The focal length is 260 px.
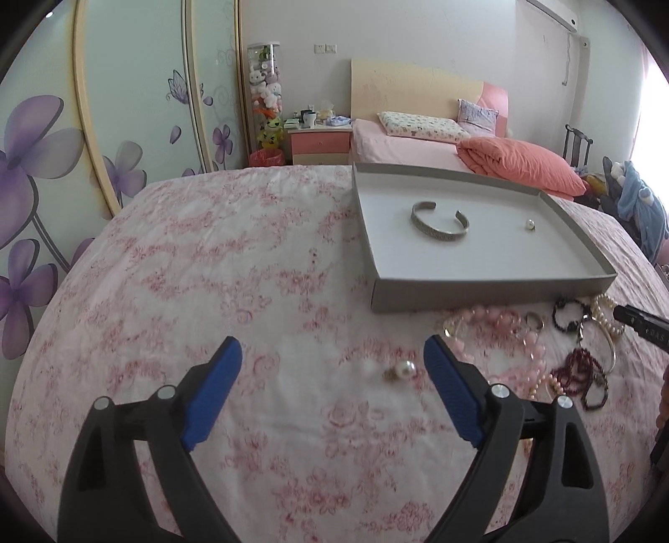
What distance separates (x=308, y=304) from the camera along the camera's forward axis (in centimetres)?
18.7

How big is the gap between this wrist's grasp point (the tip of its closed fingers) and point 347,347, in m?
0.035

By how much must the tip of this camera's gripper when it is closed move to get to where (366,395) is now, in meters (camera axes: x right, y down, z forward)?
(0.020, 0.037, 0.008)

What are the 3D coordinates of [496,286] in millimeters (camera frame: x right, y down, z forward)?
(118, 10, 160)

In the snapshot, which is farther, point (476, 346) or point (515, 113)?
point (515, 113)

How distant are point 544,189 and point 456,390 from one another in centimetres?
143.5

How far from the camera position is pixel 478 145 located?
3.668 ft

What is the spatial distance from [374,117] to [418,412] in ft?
7.049

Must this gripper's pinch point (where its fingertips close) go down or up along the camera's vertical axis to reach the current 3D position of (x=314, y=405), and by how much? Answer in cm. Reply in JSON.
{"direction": "down", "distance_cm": 4.2}

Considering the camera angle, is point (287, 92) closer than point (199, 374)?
No

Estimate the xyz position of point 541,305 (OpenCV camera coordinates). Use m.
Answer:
(0.194, 0.031, 0.180)

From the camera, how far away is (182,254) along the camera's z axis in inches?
8.95

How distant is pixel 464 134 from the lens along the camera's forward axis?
1.474m

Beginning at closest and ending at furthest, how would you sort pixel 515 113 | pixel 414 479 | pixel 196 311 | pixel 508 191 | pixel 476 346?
pixel 414 479 → pixel 476 346 → pixel 196 311 → pixel 508 191 → pixel 515 113

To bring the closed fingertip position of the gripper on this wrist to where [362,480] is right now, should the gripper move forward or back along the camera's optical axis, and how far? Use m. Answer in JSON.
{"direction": "back", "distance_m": 0.029}

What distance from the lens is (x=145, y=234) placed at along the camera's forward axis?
0.251 meters

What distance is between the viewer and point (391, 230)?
252 millimetres

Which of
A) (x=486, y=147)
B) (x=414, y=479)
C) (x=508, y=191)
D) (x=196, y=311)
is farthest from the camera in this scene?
(x=486, y=147)

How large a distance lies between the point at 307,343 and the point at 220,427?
0.079m

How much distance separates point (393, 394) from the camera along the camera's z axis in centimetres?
13.8

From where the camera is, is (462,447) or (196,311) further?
(196,311)

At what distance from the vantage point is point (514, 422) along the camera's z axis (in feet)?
0.166

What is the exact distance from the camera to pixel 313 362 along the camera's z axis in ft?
0.503

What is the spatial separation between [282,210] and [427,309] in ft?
0.618

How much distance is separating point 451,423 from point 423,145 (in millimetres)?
1648

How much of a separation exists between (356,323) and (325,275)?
0.051 metres

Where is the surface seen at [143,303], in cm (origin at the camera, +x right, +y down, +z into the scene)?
(-16.7, 2.7, 18.0)
